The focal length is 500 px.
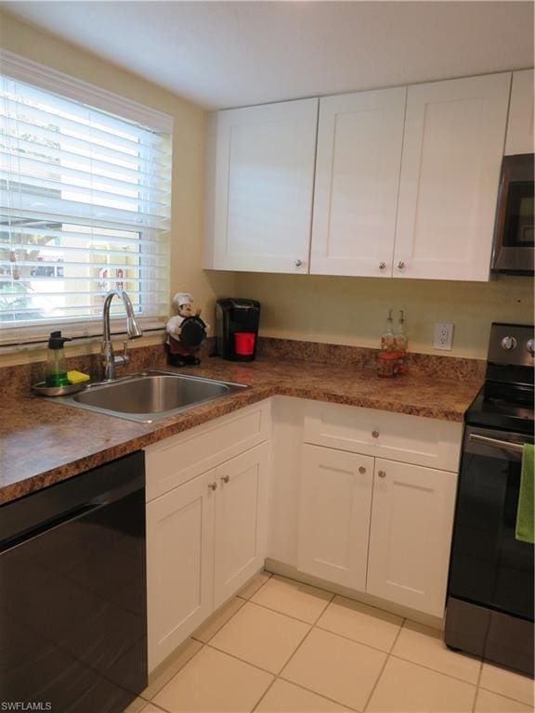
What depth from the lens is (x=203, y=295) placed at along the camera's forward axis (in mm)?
2564

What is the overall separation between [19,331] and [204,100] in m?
1.32

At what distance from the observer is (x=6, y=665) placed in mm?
1086

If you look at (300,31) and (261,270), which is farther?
(261,270)

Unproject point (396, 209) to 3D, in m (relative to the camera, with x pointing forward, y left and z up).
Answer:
(2.02, -0.52, 0.60)

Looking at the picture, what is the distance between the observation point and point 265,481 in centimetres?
211

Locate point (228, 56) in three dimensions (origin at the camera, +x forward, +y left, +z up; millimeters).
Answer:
(1741, 138, 1053)

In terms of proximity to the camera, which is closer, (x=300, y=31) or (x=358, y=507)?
(x=300, y=31)

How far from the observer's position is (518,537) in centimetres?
163

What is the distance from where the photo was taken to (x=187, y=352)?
2311 mm

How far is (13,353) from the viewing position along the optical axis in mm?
1699

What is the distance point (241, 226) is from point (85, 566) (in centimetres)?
164

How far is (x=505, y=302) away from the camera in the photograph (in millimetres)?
2129

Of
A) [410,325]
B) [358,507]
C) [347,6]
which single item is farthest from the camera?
[410,325]

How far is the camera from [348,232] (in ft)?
6.99

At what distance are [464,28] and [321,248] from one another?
0.94 m

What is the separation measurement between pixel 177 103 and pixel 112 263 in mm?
797

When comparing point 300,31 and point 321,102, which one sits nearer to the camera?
point 300,31

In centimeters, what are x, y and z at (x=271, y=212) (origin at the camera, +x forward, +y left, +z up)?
(229, -2, 67)

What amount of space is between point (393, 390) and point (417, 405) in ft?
0.67

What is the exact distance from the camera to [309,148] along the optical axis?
2.16 metres

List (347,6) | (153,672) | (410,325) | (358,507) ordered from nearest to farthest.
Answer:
(347,6), (153,672), (358,507), (410,325)

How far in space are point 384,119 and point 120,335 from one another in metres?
1.40
